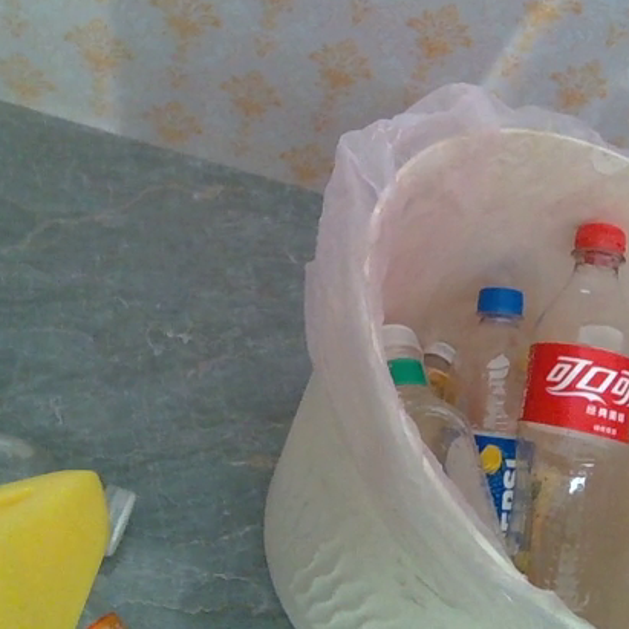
lateral correction for the red-capped bottle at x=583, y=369: right
the bin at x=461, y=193 lateral position vs fingertips (centimeters; use signs: + is right): 3.3
the bin along-axis distance ahead of gripper (centimeters): 24.1
